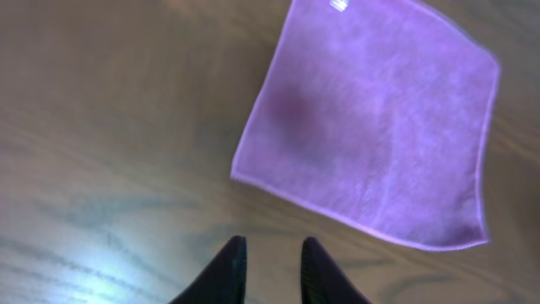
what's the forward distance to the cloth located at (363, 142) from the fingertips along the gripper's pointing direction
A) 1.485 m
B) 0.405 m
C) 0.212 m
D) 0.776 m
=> C)
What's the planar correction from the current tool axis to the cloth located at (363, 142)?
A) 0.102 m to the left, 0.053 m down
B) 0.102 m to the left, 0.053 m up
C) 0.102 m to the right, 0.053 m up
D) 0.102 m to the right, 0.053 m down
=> D)
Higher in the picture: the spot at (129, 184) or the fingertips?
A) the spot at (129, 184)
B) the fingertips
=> A)
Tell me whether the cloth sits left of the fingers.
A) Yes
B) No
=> B)
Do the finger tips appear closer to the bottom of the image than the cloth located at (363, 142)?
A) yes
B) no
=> A)
